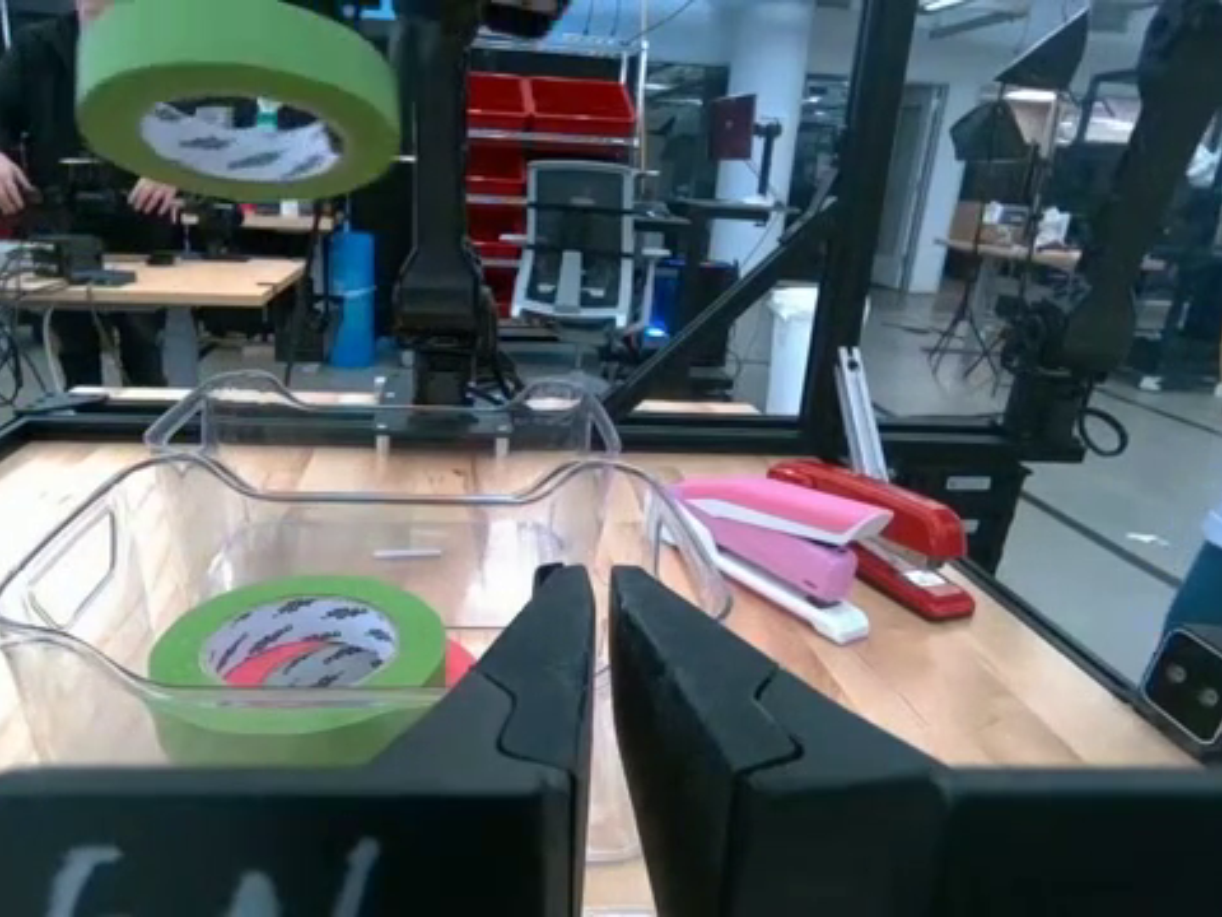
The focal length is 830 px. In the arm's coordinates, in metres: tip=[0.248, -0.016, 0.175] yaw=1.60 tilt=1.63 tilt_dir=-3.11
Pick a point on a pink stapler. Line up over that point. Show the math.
Pink stapler: pixel (785, 526)
Spot straight below the gripper: below the image
Gap right in the image ≈ 0.150 m
Gap up in the image ≈ 0.362 m
Image right, in the arm's axes = (cos(yaw), sin(yaw)) = (cos(1.60), sin(1.60)) = (-0.029, 1.000)
Image up, in the arm's axes = (-sin(yaw), cos(yaw)) = (-1.000, -0.029)
Move = gap right · image right + gap up · image up = 0.150 · (-0.029, 1.000) + 0.362 · (-1.000, -0.029) = (-0.366, 0.140) m
Goal = tip + move = (0.248, -0.016) + (-0.366, 0.140) = (-0.118, 0.124) m
Distance to move = √((-0.366)² + 0.140²) = 0.392 m
Lined up already (within 0.02 m)? 0.392 ≥ 0.02, so no
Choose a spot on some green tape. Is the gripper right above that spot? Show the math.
Green tape: pixel (355, 612)
Spot straight below the gripper: below the image
Gap right in the image ≈ -0.083 m
Gap up in the image ≈ 0.244 m
Image right, in the arm's axes = (cos(yaw), sin(yaw)) = (cos(1.60), sin(1.60)) = (-0.029, 1.000)
Image up, in the arm's axes = (-sin(yaw), cos(yaw)) = (-1.000, -0.029)
Move = gap right · image right + gap up · image up = -0.083 · (-0.029, 1.000) + 0.244 · (-1.000, -0.029) = (-0.242, -0.090) m
Goal = tip + move = (0.248, -0.016) + (-0.242, -0.090) = (0.006, -0.106) m
Distance to move = √((-0.242)² + (-0.090)²) = 0.258 m
Lined up (within 0.02 m)? 0.258 ≥ 0.02, so no
